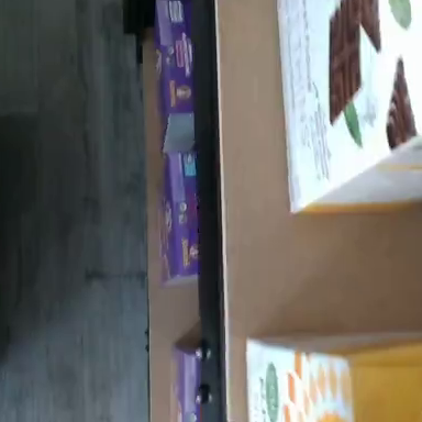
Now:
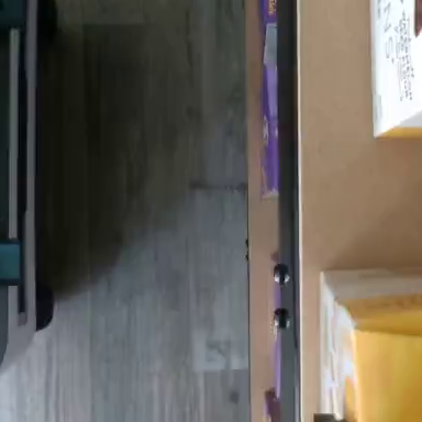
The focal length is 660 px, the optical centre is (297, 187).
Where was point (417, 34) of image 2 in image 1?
[332, 123]
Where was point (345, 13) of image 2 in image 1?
[262, 105]
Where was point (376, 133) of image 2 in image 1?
[294, 210]
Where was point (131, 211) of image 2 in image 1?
[21, 306]
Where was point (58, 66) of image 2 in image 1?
out of view
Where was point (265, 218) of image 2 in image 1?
[166, 306]
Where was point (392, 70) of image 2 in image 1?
[309, 154]
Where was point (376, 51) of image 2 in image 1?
[291, 138]
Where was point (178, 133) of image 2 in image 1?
[74, 223]
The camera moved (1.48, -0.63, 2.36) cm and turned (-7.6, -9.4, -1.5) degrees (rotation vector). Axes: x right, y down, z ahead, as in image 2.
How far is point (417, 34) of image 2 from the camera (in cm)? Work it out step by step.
Same point in image 1: (332, 123)
Lens distortion: small
With the camera's turn undone = (332, 123) rotated by (7.6, 9.4, 1.5) degrees = (448, 33)
Disparity in x = 448 − 417 = 31 px
Pixels from centre = 448 − 297 = 151 px
Depth = (focal length × move right − pixels from centre × move ahead) ÷ disparity = (660 × 1.48 − 151 × 2.36) ÷ 31 = (976.8 − 356.36) ÷ 31 = 620.44 ÷ 31 = 20.0 cm
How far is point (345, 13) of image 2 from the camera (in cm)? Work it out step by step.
Same point in image 1: (262, 105)
Lens distortion: small
With the camera's turn undone = (262, 105) rotated by (7.6, 9.4, 1.5) degrees = (375, 14)
Disparity in x = 375 − 345 = 30 px
Pixels from centre = 375 − 297 = 78 px
Depth = (focal length × move right − pixels from centre × move ahead) ÷ disparity = (660 × 1.48 − 78 × 2.36) ÷ 30 = (976.8 − 184.08) ÷ 30 = 792.72 ÷ 30 = 26.4 cm
